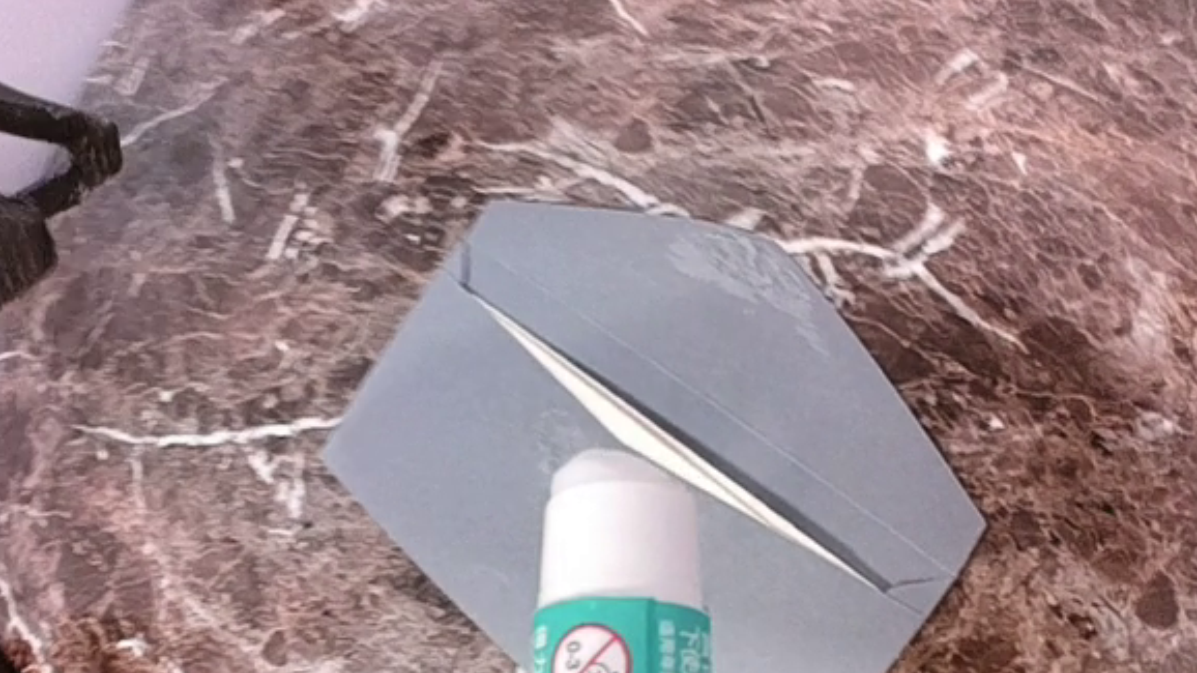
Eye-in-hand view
Query: In the picture, does the path from the white cap at pixel [622, 520] to the envelope go down or up?
1. up
2. down
Result: 1
Query: hey, quick one: if someone slid the envelope over to the white cap at pixel [622, 520], would it be getting closer to the camera or farther from it?
1. closer
2. farther
Result: 1
Query: Is the measured width of the white cap at pixel [622, 520] below 5 cm?
1. Yes
2. No
Result: 1
